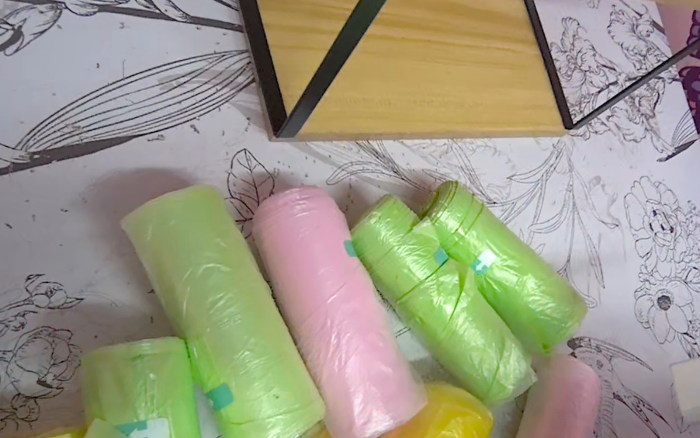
how much further back is the spot at (x=610, y=403) compared to the spot at (x=265, y=307)
No need to be exact. Say it as you would aloud.
Answer: thirteen centimetres
Depth to the spot at (x=614, y=341), please. No need to be exact. Say it as you would aloud.
Answer: forty-three centimetres
What is the distance between the camera and the spot at (x=175, y=427)? No need to be exact. Say it as you would aloud.
Answer: twenty-four centimetres
Judging from the image, how far is the spot at (x=614, y=341) from the spot at (x=610, y=403)? No need to be exact. Say it as you would aloud.
Answer: five centimetres
